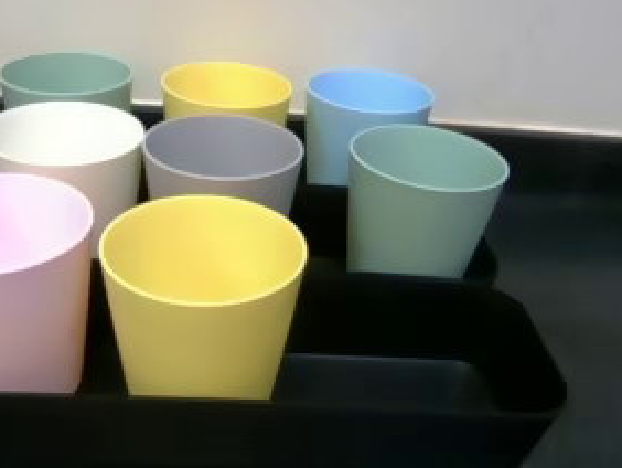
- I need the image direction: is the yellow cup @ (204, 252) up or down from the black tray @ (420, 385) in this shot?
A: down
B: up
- B
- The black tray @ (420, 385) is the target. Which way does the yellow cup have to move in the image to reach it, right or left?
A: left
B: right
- B
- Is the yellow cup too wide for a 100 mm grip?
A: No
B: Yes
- A
